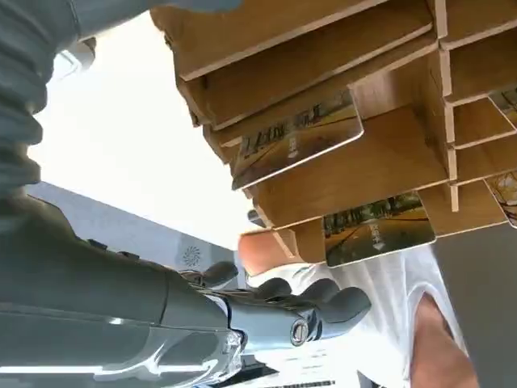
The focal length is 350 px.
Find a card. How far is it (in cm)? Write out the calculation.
Position in the image: (384, 226)
Edges: (324, 242), (427, 215)
Size in the image = √((427 - 324)² + (242 - 215)²) = 106 px
Actual size ≈ 5.2 cm
Depth = focal length · actual size / size in the image = 350 · 5.2 / 106 = 17.2 cm
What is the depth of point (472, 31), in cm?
12.6
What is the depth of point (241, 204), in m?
0.48
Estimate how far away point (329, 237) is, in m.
0.18
